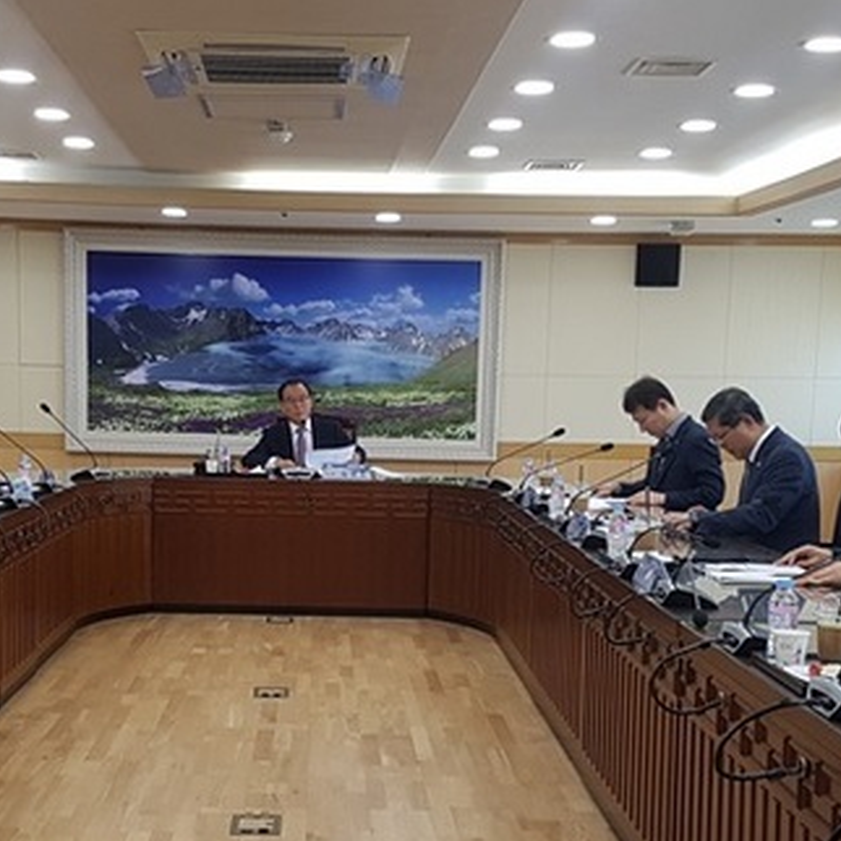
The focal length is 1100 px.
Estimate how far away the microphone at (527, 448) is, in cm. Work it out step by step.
Edges: (487, 482), (564, 427)
Real size across the view ≈ 46.5 cm
Apparent size = sqrt((564 - 487)^2 + (482 - 427)^2) = 95 px
Distance = focal length * real size / apparent size = 1100 * 46.5 / 95 = 538.4 cm
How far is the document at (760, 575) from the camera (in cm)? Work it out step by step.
Edges: (705, 574), (802, 574)
Real size across the view ≈ 30.1 cm
Apparent size = 802 - 705 = 97 px
Distance = focal length * real size / apparent size = 1100 * 30.1 / 97 = 341.3 cm
